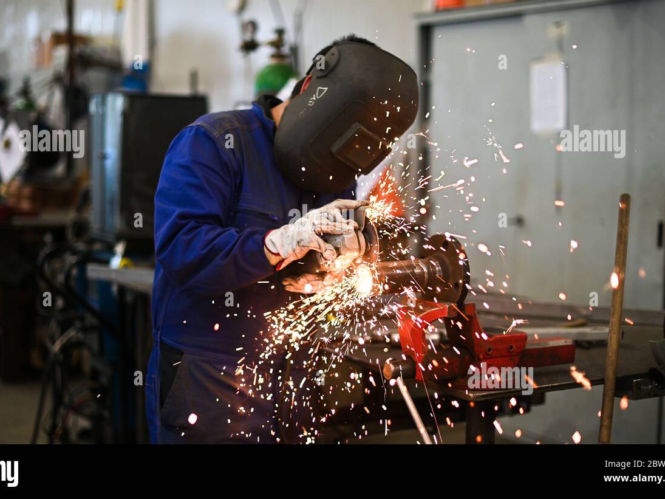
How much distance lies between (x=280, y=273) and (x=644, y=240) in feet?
6.78

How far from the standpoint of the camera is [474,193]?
12.6ft

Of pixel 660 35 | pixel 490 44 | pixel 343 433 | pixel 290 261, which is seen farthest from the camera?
pixel 490 44

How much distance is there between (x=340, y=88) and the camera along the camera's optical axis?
1.70m

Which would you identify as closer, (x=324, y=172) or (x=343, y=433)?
(x=324, y=172)

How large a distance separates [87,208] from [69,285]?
1204mm

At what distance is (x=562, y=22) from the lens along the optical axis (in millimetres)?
3417

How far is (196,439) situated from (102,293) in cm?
194

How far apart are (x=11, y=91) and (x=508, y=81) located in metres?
7.58

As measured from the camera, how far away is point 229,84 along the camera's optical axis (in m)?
5.91

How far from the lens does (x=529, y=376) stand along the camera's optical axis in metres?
1.78

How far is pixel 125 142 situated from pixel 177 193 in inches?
71.1

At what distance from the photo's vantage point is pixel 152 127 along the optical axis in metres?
3.41

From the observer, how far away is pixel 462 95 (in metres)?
3.84

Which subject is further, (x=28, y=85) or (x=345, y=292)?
(x=28, y=85)

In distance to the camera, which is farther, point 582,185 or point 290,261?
point 582,185

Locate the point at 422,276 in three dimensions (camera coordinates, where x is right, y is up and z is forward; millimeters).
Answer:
(200, -60, 1653)

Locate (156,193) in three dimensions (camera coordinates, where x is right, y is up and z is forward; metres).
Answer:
(-0.41, 0.13, 1.74)

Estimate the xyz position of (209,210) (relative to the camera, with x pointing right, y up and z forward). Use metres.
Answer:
(-0.28, 0.09, 1.68)

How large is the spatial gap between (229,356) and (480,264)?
2373 mm

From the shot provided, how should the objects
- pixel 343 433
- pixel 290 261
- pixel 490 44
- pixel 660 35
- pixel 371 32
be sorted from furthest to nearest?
1. pixel 371 32
2. pixel 490 44
3. pixel 660 35
4. pixel 343 433
5. pixel 290 261

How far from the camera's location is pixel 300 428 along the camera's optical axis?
1912 mm

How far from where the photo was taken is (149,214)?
349cm
